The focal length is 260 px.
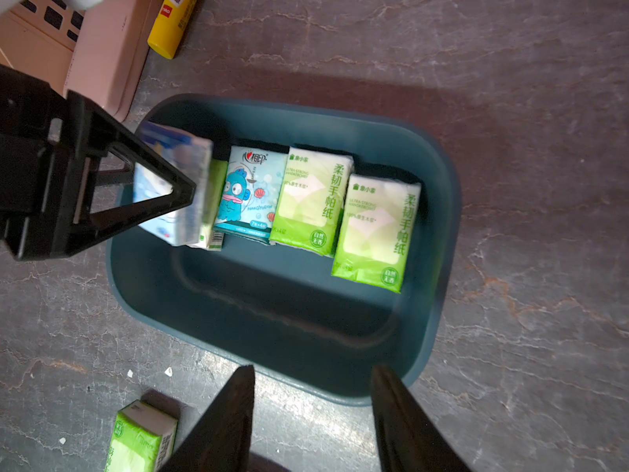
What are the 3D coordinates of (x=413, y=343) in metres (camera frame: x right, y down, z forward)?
(0.062, 0.062, 0.168)

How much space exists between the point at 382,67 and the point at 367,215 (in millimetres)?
131

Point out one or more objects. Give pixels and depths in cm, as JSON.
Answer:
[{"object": "pale blue flat tissue pack", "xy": [181, 152], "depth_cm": 20.1}, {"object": "dark teal plastic tub", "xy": [283, 294], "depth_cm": 23.6}]

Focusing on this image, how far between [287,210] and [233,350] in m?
0.102

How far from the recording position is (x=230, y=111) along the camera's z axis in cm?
19.9

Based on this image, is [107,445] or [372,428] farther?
[107,445]

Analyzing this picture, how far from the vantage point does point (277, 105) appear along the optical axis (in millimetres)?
177

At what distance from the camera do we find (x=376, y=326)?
0.710ft

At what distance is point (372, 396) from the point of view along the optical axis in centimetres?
9.9

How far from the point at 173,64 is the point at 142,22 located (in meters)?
0.049

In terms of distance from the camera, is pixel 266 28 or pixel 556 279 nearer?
pixel 556 279

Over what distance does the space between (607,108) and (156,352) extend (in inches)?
16.74

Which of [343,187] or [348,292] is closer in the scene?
[343,187]

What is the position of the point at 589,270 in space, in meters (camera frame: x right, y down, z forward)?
(0.191, 0.022, 0.189)

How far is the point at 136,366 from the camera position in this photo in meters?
0.273

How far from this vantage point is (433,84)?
0.220m

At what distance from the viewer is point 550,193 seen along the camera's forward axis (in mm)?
197

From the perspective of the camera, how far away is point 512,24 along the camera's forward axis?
0.209 meters
